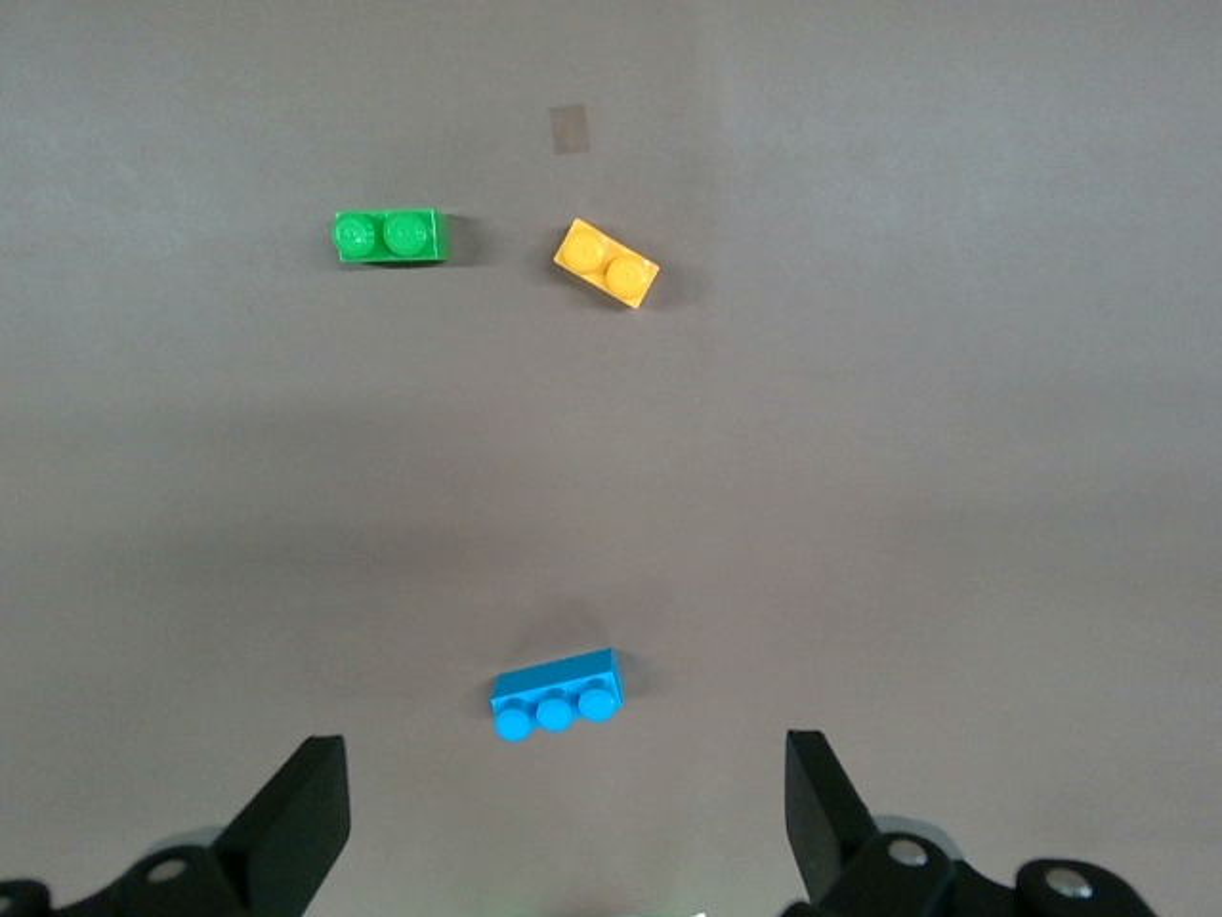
**To get to the block near (x=604, y=262) in this view, which way must the green brick near (x=367, y=237) slide, left or right?**
right

**Is the block near (x=604, y=262) too wide to fit in the gripper, which opens to 0.01 m?**
yes

